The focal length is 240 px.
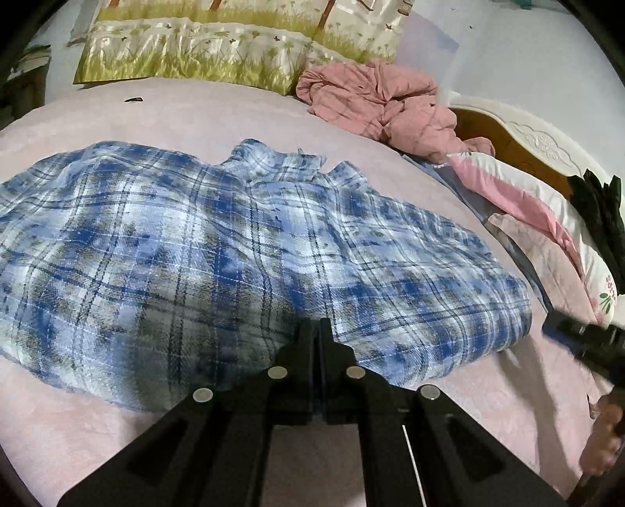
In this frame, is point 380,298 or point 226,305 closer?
point 226,305

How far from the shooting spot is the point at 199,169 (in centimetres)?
15.2

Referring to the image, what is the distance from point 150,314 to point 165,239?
0.037 meters

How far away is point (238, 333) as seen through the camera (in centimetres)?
9.3

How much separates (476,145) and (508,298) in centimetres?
91.6

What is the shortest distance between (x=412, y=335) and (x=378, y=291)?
34mm

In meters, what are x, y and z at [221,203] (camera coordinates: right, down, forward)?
(-0.055, -0.036, 0.135)

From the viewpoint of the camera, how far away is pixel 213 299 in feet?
0.307

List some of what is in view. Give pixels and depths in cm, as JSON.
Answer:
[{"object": "crumpled pink garment", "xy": [374, 101], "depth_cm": 74.1}]

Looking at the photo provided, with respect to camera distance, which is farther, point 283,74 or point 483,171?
point 283,74

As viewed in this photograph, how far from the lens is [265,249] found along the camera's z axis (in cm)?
13.1

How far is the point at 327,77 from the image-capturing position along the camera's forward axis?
2.500ft

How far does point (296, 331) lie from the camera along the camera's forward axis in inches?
4.18

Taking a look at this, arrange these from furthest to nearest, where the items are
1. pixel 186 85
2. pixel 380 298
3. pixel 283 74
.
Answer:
pixel 283 74 → pixel 186 85 → pixel 380 298

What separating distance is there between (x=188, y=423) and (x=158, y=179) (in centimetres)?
13.3

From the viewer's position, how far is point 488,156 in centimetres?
49.6

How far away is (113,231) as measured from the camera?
8.6 centimetres

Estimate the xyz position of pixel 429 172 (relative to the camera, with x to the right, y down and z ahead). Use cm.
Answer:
(38.3, -29.6, 67.6)
